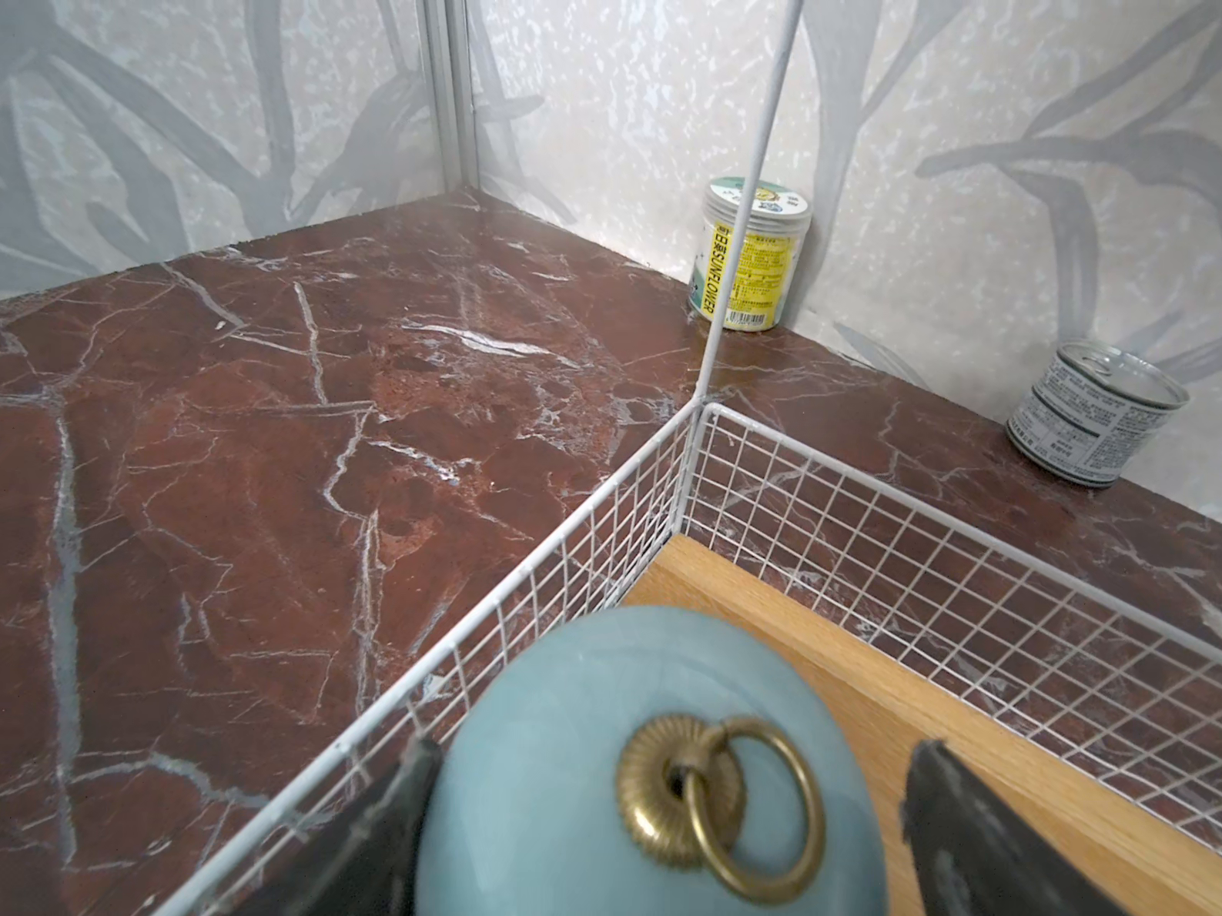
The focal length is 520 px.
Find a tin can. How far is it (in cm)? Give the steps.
Location: (1102, 399)
Endpoints: (1054, 473), (1136, 356)
Apparent size = √((1136 - 1054)² + (473 - 356)²) = 143 px
Actual size ≈ 9.0 cm
Depth = focal length · actual size / apparent size = 520 · 9.0 / 143 = 32.7 cm
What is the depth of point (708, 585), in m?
0.230
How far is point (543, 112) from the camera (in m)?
0.499
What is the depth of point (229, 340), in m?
0.315
